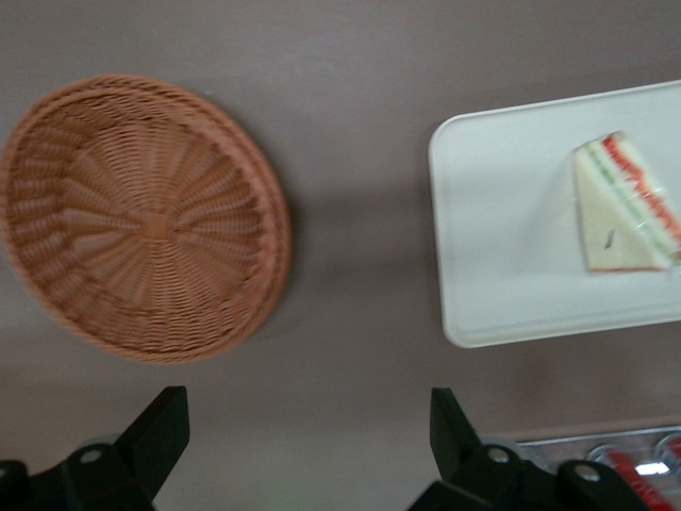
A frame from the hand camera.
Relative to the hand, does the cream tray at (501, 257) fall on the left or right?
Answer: right
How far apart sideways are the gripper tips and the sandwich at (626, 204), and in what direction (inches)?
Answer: right by 10.9 in
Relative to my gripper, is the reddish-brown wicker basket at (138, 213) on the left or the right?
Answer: left
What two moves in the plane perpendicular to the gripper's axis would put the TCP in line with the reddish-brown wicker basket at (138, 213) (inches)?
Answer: left by 8.2 in / up by 2.2 in
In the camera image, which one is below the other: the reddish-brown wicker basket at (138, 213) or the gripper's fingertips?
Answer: the gripper's fingertips
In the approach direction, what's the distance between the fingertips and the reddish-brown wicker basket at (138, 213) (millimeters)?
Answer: approximately 296 mm
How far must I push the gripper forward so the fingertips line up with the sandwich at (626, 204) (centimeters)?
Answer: approximately 23.1 cm
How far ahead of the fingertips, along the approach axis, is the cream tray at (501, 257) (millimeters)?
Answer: approximately 307 mm
